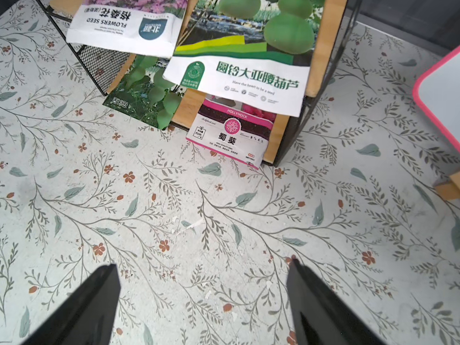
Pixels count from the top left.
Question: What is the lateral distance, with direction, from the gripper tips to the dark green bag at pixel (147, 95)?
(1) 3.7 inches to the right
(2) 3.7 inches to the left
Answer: 2

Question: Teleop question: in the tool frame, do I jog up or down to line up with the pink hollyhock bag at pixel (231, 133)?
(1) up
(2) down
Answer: 2

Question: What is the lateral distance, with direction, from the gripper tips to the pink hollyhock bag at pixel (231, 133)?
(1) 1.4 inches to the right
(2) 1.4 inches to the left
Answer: 1

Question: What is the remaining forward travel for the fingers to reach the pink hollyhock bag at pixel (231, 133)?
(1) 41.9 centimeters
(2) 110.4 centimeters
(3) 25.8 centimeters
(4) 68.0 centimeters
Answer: 3

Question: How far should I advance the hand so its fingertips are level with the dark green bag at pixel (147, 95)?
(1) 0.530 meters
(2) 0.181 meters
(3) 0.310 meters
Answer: 3

